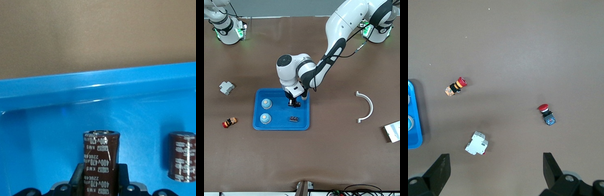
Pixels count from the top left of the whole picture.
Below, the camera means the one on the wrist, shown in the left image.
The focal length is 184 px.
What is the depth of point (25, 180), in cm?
17.0
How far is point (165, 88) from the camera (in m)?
0.190
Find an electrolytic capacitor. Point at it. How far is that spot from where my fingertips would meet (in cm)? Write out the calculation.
Where the fingertips would meet: pixel (101, 181), depth ≈ 16.4 cm
Electrolytic capacitor: pixel (100, 177), depth ≈ 13.4 cm
Forward = object depth − fingertip depth = 13.4 − 16.4 = -3.0 cm
Right of the fingertips ≈ 0.1 cm
Down from the fingertips ≈ -1.4 cm
Total distance = √(forward² + right² + down²) = √((-3.0)² + 0.1² + (-1.4)²) = 3.3 cm
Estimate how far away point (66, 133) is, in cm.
17.6
